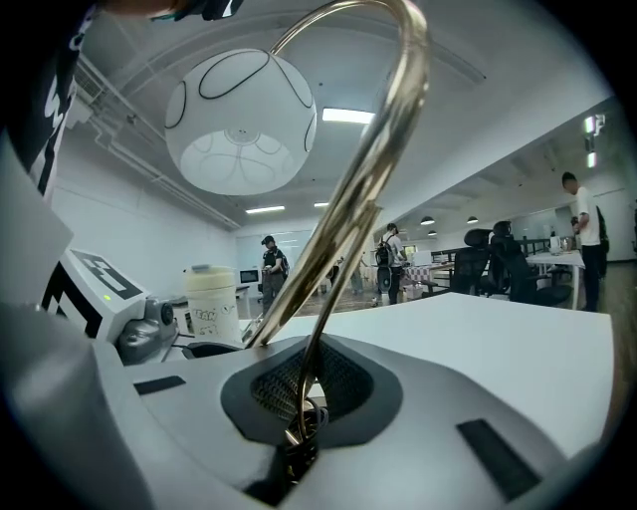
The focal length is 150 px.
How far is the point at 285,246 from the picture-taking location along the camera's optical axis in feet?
16.35

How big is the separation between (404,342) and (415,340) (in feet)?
0.09

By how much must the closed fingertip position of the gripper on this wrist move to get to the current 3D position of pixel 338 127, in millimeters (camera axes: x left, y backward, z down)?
(-411, -2307, -2616)

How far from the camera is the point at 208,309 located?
7.91 inches

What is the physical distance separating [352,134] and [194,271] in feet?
12.00

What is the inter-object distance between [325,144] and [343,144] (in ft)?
1.33

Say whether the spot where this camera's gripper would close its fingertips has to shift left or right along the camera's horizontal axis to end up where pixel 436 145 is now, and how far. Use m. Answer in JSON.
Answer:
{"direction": "right", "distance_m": 2.336}

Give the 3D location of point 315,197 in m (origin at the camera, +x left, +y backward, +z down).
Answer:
(0.120, -5.021, -2.092)

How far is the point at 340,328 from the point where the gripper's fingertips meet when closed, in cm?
33.7

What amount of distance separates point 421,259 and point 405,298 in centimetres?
147.2

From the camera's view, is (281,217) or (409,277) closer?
(409,277)

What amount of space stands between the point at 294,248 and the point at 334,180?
2.55 meters

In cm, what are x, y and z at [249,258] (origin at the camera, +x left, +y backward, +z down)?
(240.1, -495.1, 2.6)

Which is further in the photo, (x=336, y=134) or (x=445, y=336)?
(x=336, y=134)

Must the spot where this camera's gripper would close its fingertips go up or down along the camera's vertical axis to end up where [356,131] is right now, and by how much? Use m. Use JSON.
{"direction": "up", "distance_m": 2.643}

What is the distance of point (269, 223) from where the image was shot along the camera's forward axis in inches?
196.68

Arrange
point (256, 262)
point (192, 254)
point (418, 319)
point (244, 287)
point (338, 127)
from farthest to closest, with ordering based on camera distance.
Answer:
point (256, 262) → point (192, 254) → point (338, 127) → point (244, 287) → point (418, 319)

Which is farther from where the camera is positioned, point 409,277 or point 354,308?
point 354,308

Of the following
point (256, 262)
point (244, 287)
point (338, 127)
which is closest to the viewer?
point (244, 287)

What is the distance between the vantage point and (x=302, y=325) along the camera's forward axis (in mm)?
440

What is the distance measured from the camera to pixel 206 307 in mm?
200

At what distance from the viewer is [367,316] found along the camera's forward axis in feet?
1.52

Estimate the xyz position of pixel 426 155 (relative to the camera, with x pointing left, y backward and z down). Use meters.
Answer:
(-2.306, -2.435, -2.177)

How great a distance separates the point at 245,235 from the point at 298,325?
17.328 feet

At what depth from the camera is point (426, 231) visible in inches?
212.07

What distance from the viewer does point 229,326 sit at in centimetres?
22.0

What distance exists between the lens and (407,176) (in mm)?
3226
